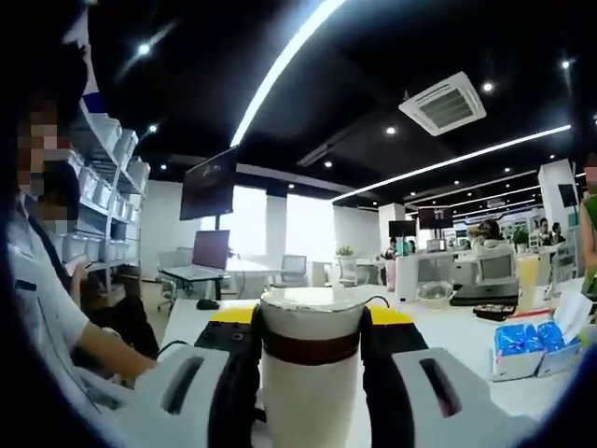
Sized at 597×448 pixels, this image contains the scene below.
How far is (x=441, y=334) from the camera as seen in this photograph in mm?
369

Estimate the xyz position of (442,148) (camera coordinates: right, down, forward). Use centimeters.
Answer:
(267.1, -138.3, 309.7)

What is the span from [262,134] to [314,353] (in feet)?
11.78

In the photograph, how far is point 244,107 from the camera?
2426 mm

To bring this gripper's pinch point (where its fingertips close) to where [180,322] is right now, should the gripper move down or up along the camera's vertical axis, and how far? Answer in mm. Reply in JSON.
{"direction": "down", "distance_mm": 268}

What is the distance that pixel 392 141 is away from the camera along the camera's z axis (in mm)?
3198

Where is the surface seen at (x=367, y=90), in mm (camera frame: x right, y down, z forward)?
(774, -1677, 2102)

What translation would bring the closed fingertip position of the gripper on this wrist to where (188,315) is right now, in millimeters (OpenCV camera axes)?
(-429, 282, 403)

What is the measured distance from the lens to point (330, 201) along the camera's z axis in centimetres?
597.3

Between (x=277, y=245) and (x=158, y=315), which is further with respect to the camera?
(x=277, y=245)

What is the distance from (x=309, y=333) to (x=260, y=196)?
202.90 inches

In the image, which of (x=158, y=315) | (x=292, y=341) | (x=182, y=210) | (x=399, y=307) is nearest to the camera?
(x=292, y=341)

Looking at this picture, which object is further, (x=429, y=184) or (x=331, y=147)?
(x=429, y=184)

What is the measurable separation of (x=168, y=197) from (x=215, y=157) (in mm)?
3923

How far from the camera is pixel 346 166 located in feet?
14.37

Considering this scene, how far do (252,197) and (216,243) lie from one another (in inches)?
159.60

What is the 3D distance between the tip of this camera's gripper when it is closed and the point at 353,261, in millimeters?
3659

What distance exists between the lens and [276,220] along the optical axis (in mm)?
5115

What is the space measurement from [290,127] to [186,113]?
5.800 feet

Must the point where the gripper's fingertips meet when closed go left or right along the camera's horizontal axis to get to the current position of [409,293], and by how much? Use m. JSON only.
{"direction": "right", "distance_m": 0.436}

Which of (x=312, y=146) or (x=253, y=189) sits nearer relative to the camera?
(x=312, y=146)

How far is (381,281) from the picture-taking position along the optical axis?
3.60 metres

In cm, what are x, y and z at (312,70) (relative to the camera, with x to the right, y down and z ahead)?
(4.8, -175.2, 185.9)

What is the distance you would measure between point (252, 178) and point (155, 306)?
12.236 feet

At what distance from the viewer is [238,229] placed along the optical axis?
4.50 meters

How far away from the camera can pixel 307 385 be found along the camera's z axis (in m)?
0.08

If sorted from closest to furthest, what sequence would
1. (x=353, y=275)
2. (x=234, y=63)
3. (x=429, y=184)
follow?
(x=234, y=63), (x=353, y=275), (x=429, y=184)
